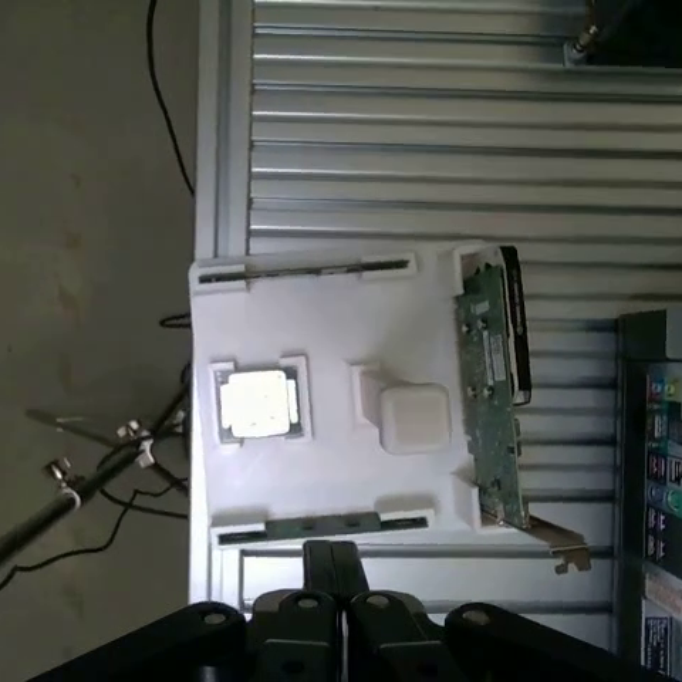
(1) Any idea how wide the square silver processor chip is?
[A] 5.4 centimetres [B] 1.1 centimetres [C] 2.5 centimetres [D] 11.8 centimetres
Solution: [A] 5.4 centimetres
